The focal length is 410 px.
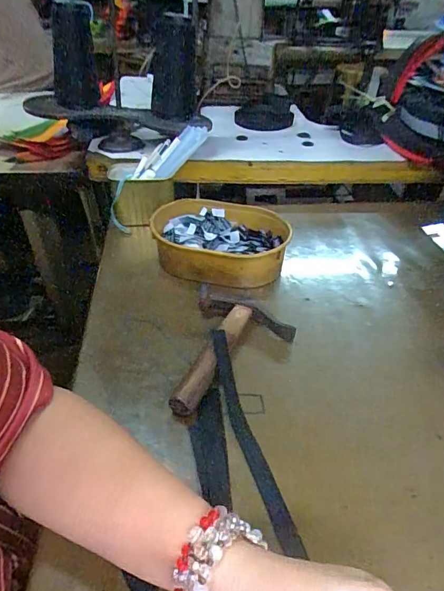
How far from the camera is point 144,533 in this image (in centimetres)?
25.4

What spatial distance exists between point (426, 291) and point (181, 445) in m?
0.394

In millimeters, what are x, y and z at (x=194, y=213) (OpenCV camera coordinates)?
(-40, -120, 607)

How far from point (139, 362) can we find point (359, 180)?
1.719ft

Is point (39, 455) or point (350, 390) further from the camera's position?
point (350, 390)

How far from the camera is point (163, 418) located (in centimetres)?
40.3

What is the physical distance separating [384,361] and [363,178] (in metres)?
0.410

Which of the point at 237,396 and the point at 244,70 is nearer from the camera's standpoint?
the point at 237,396

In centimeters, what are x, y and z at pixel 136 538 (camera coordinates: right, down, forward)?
(-5.3, 15.0, 25.7)

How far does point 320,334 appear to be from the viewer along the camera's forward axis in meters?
0.490

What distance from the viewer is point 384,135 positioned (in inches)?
31.52

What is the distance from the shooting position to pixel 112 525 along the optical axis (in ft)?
0.877

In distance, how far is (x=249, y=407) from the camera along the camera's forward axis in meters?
0.413

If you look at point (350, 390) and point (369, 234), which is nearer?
point (350, 390)

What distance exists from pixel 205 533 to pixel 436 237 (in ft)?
1.584

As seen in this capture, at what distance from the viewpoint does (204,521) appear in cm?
24.8

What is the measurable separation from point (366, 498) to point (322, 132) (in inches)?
26.85

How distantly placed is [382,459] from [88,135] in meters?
0.703

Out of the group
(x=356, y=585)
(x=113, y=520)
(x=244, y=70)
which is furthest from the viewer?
(x=244, y=70)

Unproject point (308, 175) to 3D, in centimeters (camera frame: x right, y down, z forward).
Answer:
(15.1, -21.0, 72.7)

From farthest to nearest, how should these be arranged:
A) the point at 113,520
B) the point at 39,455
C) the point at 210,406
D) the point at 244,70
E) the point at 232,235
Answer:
the point at 244,70
the point at 232,235
the point at 210,406
the point at 39,455
the point at 113,520

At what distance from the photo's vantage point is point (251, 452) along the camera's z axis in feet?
1.252

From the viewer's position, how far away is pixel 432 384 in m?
0.424
